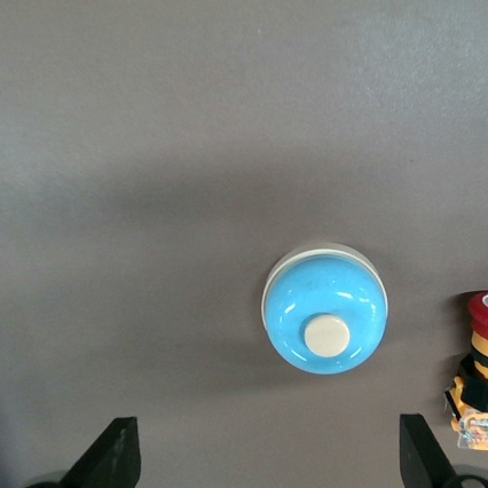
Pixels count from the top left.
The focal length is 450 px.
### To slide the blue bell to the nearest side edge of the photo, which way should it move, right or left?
right

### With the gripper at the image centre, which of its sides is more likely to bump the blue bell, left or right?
right

